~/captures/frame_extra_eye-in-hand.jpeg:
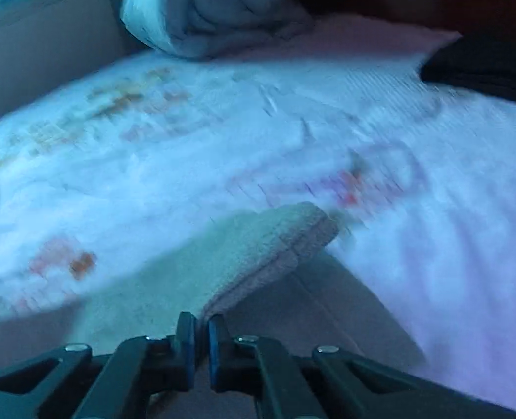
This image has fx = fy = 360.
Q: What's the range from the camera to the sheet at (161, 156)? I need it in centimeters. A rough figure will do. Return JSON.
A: {"estimate_cm": 44}
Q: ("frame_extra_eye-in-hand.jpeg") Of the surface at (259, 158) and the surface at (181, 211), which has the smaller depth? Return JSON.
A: {"estimate": "surface at (181, 211)"}
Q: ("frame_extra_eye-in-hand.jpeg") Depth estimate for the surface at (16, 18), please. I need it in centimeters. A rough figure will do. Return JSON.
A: {"estimate_cm": 126}
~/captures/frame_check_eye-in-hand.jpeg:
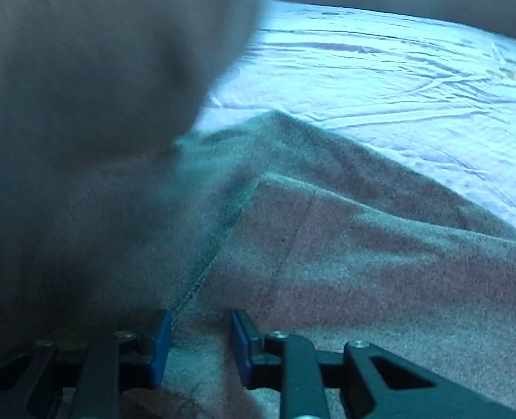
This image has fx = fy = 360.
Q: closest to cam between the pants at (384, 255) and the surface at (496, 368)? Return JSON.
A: {"estimate": "surface at (496, 368)"}
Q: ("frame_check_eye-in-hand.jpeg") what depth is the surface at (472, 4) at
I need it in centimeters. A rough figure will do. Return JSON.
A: {"estimate_cm": 122}
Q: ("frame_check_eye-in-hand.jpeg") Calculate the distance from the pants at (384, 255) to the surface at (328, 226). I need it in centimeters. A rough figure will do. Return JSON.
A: {"estimate_cm": 3}
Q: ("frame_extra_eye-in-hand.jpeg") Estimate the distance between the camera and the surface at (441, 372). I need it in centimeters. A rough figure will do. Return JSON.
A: {"estimate_cm": 17}
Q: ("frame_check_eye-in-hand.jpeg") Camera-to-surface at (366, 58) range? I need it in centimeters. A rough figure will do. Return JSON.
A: {"estimate_cm": 52}
